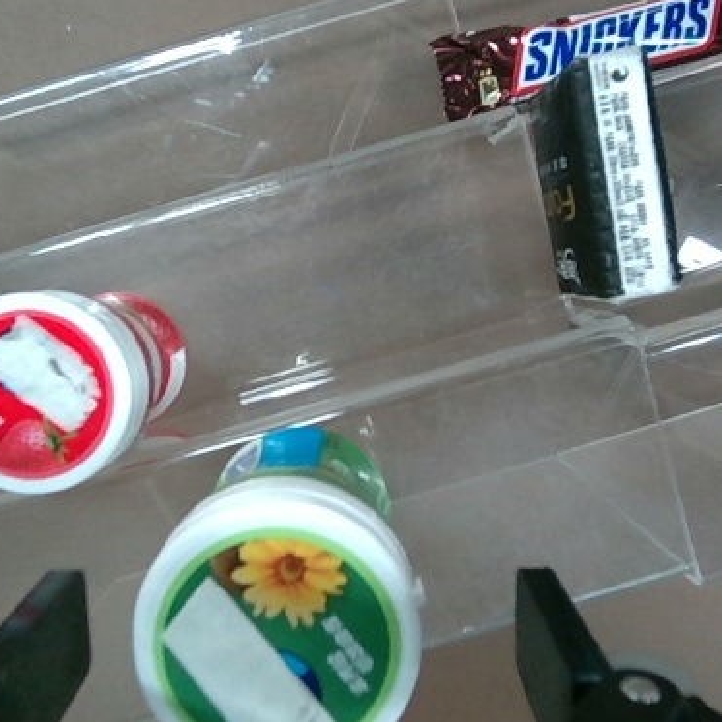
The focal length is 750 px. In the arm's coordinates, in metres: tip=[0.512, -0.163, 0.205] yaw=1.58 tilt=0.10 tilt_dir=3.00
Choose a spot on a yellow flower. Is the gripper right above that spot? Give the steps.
Yellow flower: at (287, 575)
Spot straight below the gripper: (304, 578)
Offset right in the image ~ -0.003 m
Offset up in the image ~ 0.007 m
Image right, in the arm's axes = (cos(yaw), sin(yaw)) = (cos(1.58), sin(1.58)) = (-0.009, 1.000)
Image up, in the arm's axes = (-sin(yaw), cos(yaw)) = (-1.000, -0.009)
Move = offset right * image right + offset up * image up = -0.003 * (-0.009, 1.000) + 0.007 * (-1.000, -0.009) = (-0.007, -0.003) m
Goal = tip + move = (0.512, -0.163) + (-0.007, -0.003) = (0.505, -0.166) m
Length of the move = sqrt((-0.007)**2 + (-0.003)**2) = 0.008 m
Lined up (within 0.02 m)? 0.008 < 0.02, so yes
